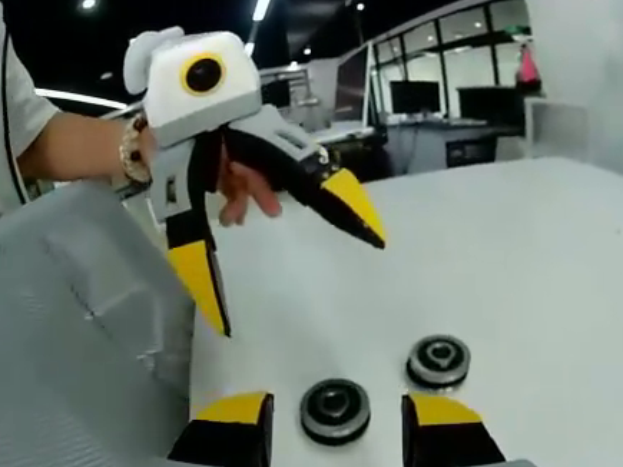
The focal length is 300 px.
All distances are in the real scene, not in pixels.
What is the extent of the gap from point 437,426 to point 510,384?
0.134 m

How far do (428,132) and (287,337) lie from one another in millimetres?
2127

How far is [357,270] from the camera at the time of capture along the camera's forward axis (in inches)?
13.14

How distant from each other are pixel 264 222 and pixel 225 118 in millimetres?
364

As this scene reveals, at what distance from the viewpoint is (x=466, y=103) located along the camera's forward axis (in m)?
2.974

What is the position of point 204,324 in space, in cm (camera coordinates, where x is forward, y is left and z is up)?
(28.2, 10.9, -9.0)

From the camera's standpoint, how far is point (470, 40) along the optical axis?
9.138 ft

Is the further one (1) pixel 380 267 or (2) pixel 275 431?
(1) pixel 380 267

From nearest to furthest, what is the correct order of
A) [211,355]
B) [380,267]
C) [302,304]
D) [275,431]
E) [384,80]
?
[275,431] < [211,355] < [302,304] < [380,267] < [384,80]

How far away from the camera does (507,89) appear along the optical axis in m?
2.342

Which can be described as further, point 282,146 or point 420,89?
point 420,89

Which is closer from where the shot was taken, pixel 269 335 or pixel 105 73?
pixel 269 335

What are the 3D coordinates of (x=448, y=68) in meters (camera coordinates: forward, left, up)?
(3.295, -1.769, 2.234)

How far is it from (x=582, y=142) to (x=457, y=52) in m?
2.691

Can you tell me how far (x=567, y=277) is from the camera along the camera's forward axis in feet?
0.782

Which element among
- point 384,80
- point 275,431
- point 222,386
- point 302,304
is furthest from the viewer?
point 384,80

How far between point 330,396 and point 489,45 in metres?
3.895

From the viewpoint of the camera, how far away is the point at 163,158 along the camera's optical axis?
0.175 m

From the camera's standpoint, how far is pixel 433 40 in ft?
10.954

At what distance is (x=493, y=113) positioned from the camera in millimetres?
2627

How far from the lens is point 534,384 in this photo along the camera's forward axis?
146 mm

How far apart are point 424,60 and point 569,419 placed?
182.35 inches

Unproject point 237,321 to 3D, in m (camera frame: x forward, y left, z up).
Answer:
(0.280, 0.073, -0.085)
